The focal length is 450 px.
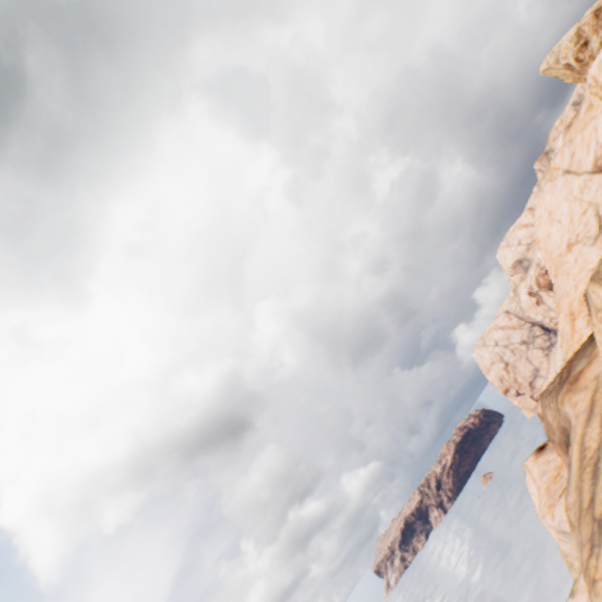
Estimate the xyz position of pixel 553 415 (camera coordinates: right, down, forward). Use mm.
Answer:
(8159, 3842, 14679)

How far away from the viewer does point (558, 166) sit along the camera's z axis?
972 inches

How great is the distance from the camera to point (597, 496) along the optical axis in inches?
389

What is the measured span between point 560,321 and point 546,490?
10308mm

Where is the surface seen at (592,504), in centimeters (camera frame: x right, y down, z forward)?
(643, 459, 989)

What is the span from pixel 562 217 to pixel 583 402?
13981mm

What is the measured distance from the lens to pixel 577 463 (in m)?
11.4

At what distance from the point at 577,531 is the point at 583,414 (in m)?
3.11

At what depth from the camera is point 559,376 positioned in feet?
49.9

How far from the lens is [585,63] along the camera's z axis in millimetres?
85182

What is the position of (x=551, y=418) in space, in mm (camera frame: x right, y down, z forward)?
(8239, 4014, 14975)

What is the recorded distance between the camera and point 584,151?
22.6 m

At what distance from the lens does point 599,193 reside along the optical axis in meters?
21.2

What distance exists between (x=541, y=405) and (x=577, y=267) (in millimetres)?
9115

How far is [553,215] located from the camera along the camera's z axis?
946 inches

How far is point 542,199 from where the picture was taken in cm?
2566
